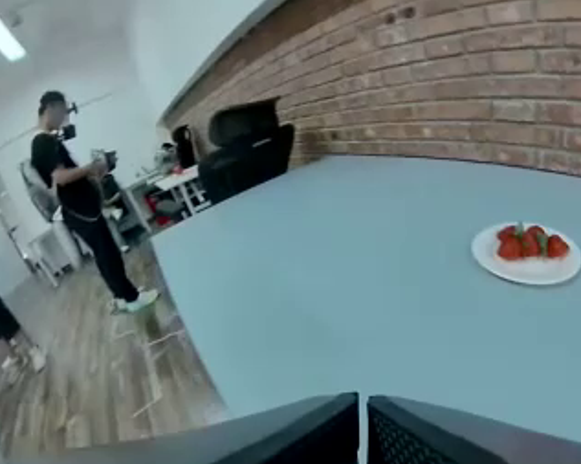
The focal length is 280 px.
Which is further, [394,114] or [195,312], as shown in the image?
[394,114]

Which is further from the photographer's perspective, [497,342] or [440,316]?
[440,316]

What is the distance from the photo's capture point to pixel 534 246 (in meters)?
0.26

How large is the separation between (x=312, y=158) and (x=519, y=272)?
115.9 cm

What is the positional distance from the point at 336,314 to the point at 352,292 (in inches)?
1.65

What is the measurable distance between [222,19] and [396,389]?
5.179ft

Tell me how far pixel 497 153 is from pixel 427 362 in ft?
2.11

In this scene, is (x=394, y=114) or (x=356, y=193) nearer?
(x=356, y=193)

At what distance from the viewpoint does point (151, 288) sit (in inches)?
93.08

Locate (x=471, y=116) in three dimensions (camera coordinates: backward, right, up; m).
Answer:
(-0.604, 0.462, 0.323)

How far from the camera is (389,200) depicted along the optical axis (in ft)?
1.87

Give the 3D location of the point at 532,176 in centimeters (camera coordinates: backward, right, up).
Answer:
(-47.4, 54.1, 14.3)

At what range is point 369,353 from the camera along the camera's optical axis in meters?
0.25

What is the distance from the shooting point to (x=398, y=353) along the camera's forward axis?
0.24 metres

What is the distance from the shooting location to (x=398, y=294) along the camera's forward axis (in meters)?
0.31

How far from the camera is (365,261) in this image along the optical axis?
399mm

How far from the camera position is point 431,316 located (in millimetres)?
263

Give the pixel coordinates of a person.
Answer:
[77, 200]
